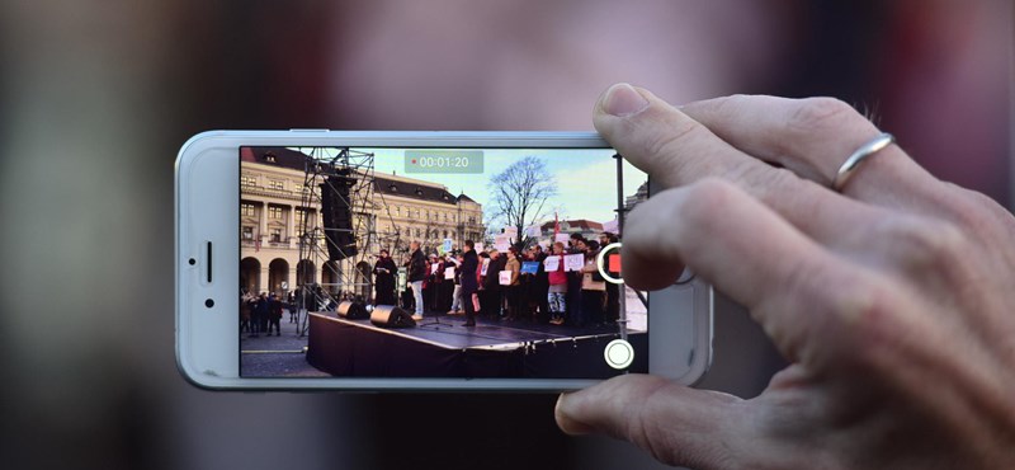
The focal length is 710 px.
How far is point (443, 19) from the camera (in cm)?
22.6
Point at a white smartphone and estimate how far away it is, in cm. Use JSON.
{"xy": [419, 263], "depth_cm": 19.3}
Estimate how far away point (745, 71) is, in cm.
22.4
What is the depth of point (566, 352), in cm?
17.8
